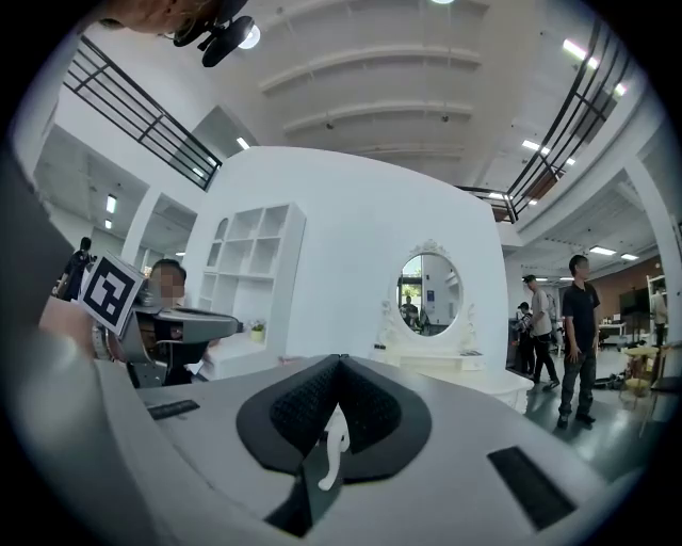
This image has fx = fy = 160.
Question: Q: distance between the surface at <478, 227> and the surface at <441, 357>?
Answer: about 1.018 meters

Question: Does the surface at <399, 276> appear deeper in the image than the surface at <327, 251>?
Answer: no

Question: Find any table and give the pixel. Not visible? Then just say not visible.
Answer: <447, 360>

